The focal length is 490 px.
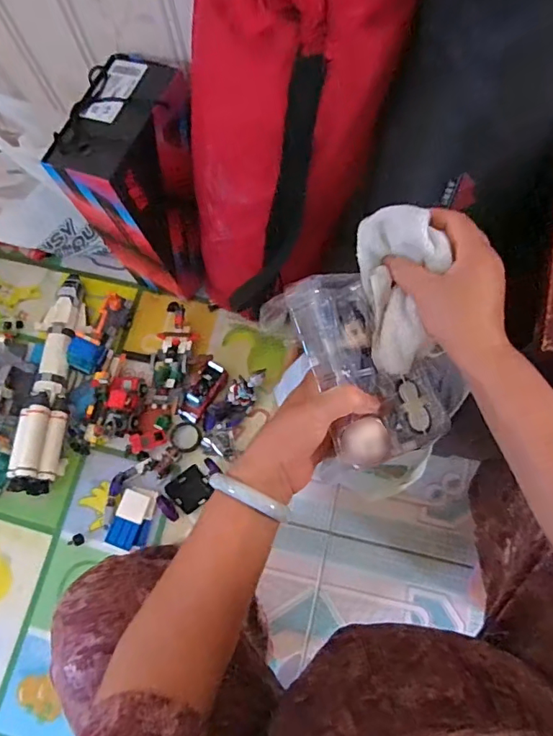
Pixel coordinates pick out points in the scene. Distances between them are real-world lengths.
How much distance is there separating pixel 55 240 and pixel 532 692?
97.5 cm

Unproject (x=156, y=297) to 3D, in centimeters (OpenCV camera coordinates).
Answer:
(-23.5, -13.7, 98.5)

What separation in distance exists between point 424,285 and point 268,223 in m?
0.32

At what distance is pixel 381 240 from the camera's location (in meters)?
0.45

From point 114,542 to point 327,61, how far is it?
756 mm

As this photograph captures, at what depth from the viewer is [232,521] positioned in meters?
0.38

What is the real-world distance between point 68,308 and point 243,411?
1.280 feet

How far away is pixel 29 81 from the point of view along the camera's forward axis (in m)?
0.88

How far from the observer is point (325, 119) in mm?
517

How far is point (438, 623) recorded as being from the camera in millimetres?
770

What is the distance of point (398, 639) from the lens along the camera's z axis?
1.476ft

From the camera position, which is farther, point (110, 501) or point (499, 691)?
point (110, 501)

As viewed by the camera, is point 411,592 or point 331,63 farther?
point 411,592

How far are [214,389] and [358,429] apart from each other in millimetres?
515

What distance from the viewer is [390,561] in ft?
2.69

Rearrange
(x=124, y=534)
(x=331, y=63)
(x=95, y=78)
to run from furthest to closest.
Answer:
(x=124, y=534), (x=95, y=78), (x=331, y=63)

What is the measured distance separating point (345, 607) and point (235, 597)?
512 millimetres

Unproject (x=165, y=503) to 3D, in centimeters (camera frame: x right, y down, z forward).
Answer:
(-18.9, 23.1, 82.8)

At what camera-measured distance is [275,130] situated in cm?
52.5

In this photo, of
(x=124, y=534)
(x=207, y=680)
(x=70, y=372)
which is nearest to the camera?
(x=207, y=680)

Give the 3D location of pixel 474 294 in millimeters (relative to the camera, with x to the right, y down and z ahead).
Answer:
(161, -59, 403)

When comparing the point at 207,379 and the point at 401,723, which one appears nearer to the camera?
the point at 401,723

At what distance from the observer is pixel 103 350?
3.044 feet
